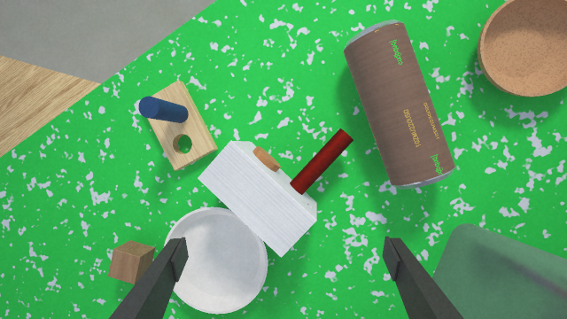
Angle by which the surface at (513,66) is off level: 0 degrees
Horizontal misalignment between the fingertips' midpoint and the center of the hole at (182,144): 12.8 centimetres
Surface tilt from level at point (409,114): 1 degree
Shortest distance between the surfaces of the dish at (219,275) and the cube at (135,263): 1.7 centimetres
